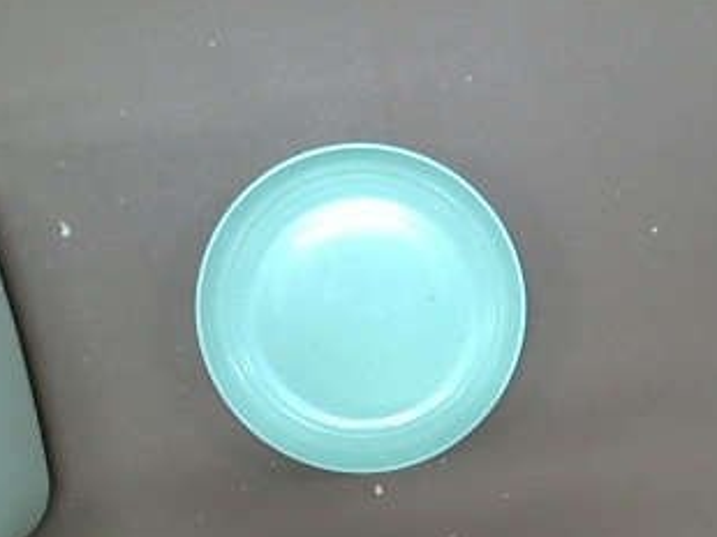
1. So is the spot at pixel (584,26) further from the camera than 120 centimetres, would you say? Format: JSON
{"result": false}
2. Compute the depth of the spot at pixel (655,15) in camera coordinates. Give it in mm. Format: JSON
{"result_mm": 554}
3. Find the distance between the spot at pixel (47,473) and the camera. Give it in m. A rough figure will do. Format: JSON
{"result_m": 0.55}
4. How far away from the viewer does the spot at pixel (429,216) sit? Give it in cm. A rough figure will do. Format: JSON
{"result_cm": 55}
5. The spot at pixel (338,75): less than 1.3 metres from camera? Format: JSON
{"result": true}
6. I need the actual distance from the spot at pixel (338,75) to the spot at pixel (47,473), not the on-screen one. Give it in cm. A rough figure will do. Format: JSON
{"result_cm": 30}
